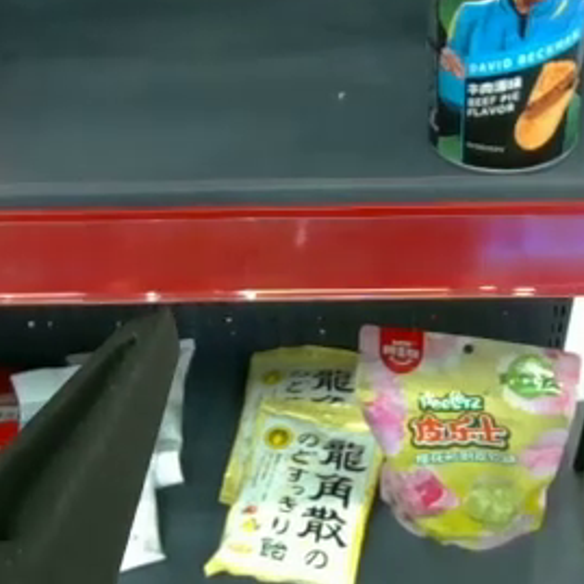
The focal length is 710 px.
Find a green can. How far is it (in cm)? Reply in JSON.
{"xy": [513, 11], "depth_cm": 24.8}
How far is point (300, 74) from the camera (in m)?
0.367
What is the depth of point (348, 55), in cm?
38.2
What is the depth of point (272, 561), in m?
0.615
